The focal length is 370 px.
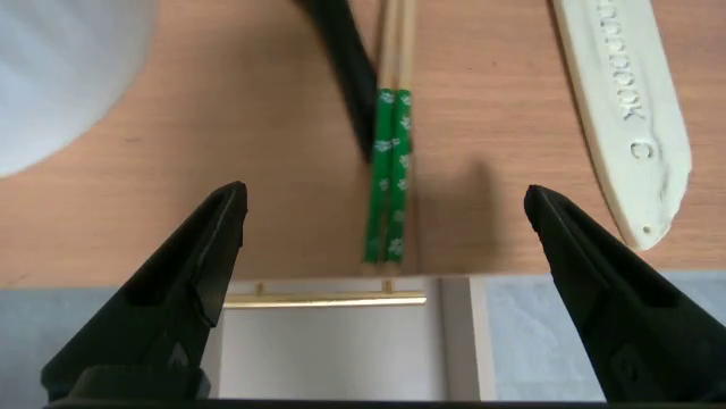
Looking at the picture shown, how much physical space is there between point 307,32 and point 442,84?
83 mm

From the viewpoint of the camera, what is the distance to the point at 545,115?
0.211m

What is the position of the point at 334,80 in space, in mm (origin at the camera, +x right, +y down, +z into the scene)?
(-15, -67, 206)

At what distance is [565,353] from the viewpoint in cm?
92.4

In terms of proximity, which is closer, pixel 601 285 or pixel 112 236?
pixel 601 285

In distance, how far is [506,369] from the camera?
0.909m

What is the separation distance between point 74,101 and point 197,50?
69 mm

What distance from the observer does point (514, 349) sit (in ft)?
3.023

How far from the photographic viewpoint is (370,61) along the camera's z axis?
0.647 feet

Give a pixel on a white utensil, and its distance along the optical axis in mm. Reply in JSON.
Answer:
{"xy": [630, 114], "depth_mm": 203}

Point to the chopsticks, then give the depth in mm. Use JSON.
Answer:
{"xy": [388, 170], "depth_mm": 181}

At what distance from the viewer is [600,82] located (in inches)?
8.14

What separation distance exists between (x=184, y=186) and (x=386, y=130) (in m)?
0.103

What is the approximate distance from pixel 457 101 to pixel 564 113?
0.062 m

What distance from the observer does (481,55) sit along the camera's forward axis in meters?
0.220

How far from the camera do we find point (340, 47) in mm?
190

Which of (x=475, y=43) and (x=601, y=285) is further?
(x=475, y=43)

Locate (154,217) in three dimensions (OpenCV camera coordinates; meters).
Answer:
(-0.099, 0.008, 0.177)

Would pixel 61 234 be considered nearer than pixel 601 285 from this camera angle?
No
